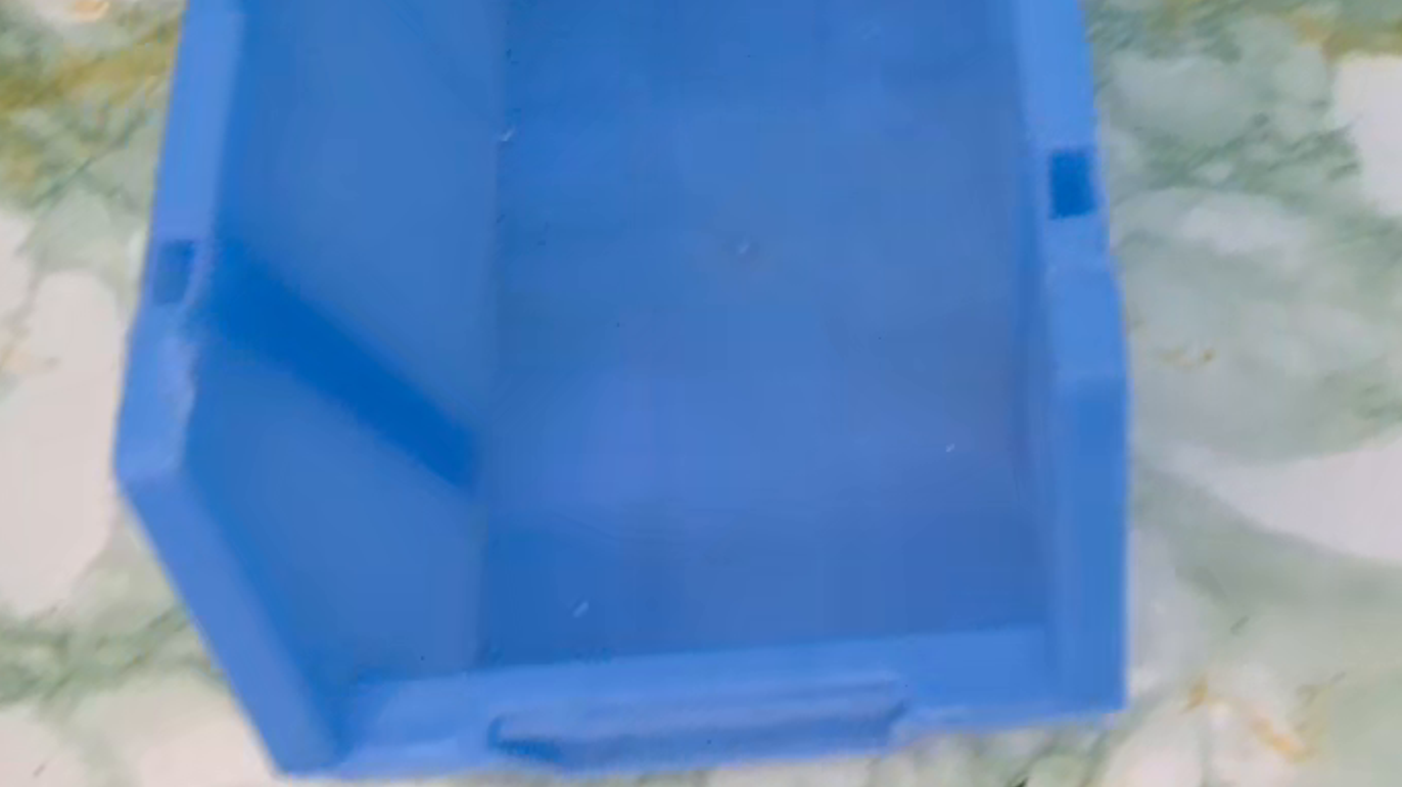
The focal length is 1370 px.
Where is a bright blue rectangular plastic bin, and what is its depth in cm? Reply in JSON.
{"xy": [632, 383], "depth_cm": 32.0}
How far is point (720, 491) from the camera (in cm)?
30.9
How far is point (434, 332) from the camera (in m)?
0.302
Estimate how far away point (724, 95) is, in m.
0.346
